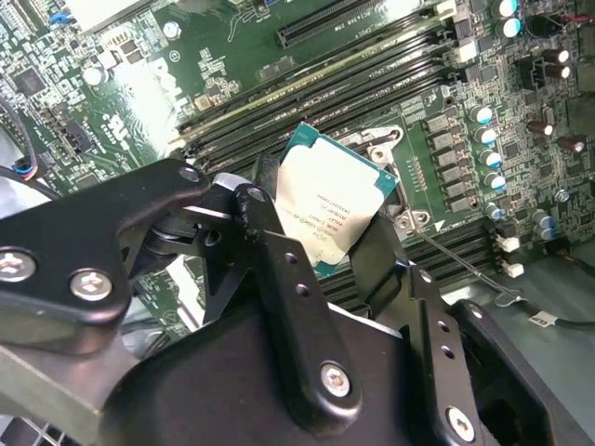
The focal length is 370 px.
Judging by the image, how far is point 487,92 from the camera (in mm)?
194

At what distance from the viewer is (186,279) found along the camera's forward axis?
0.608ft

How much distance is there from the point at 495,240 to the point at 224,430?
0.703 ft

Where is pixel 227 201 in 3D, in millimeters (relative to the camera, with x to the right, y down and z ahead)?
(-21, -6, 115)

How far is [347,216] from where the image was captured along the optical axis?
0.484 feet

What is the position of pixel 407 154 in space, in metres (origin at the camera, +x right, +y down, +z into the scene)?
(0.063, -0.038, 0.208)

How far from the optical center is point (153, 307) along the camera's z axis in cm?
25.2

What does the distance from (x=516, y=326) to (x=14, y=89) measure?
30.6 cm

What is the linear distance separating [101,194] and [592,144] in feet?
0.82

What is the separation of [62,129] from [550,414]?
0.24 m

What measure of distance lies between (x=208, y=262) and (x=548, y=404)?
9.4cm

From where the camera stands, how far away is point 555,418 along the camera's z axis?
0.273ft

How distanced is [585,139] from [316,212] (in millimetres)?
172

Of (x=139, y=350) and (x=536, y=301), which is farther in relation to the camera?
(x=139, y=350)

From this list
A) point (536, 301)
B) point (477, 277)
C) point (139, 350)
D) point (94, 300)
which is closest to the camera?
point (94, 300)

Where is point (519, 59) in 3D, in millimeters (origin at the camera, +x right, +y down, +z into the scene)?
(115, -83, 187)

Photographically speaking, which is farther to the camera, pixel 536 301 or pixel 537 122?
pixel 536 301

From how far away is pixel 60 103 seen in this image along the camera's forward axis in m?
0.19

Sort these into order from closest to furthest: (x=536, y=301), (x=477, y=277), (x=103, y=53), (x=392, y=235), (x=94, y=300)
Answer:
(x=94, y=300) < (x=392, y=235) < (x=103, y=53) < (x=536, y=301) < (x=477, y=277)

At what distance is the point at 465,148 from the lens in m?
0.21

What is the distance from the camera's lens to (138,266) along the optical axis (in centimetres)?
9.3

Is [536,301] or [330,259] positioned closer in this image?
[330,259]

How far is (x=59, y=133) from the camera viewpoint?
19.8 centimetres
